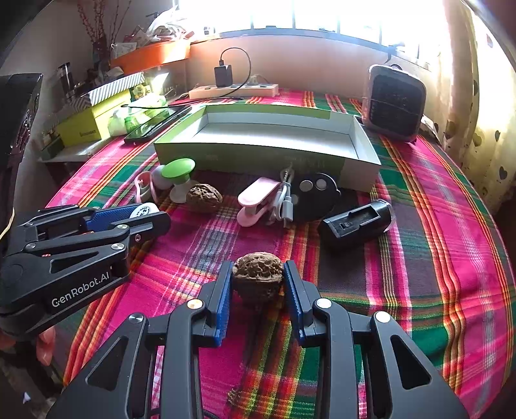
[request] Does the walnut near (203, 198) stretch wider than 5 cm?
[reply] no
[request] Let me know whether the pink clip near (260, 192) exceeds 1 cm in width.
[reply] yes
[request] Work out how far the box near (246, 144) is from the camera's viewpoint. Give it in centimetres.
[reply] roughly 18 cm
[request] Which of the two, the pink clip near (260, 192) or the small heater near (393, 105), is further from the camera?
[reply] the small heater
